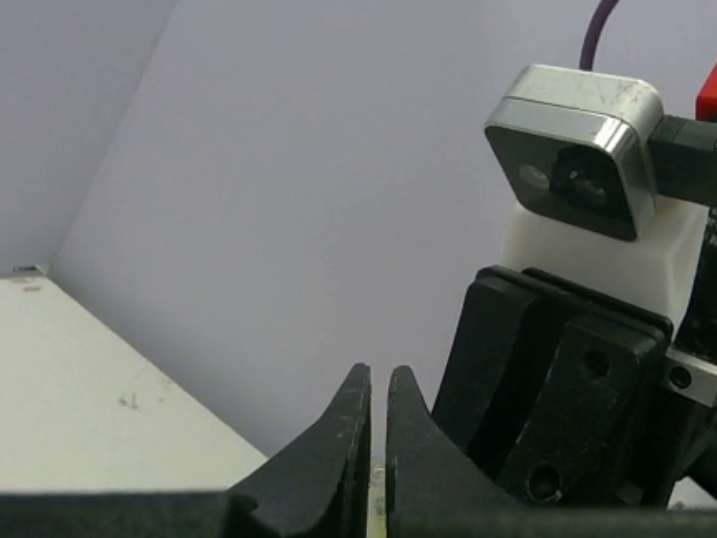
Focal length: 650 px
Q1. From where the camera stands, is the spot at (543, 420) or the spot at (2, 57) closer? Reply in plain English.
A1. Weighing the spot at (543, 420) against the spot at (2, 57) for camera distance, the nearer is the spot at (543, 420).

Q2. Which object, the spot at (45, 420) or the spot at (546, 454), has more distance to the camera? Reply in plain English.
A2. Of the spot at (45, 420) and the spot at (546, 454), the more distant from the viewpoint is the spot at (45, 420).

Q3. Would you say the spot at (130, 20) lies more than 1100 millimetres from where the camera is? Reply YES or NO.
A3. NO

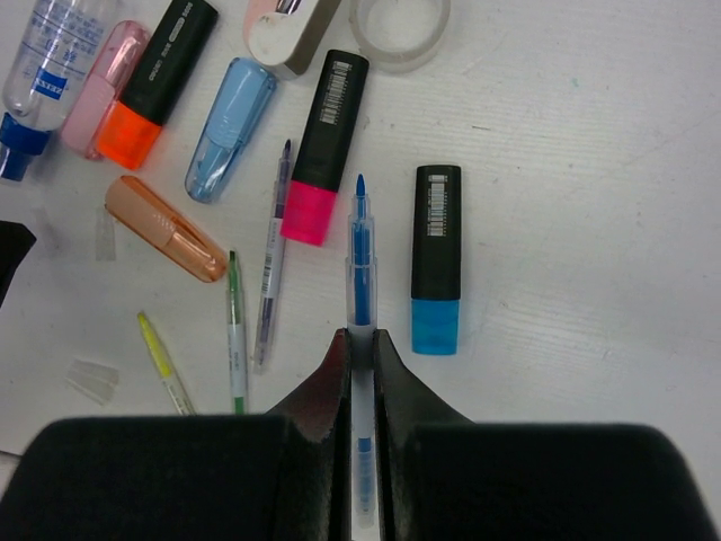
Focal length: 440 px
Q4. Which object, the spot at (112, 329) or the spot at (612, 138), has more distance to the camera? Reply in plain English.
A4. Of the spot at (112, 329) and the spot at (612, 138), the more distant from the viewpoint is the spot at (112, 329).

Q5. Would you say the spot at (309, 160) lies more than 600 millimetres from where the camera is? Reply YES or NO.
A5. NO

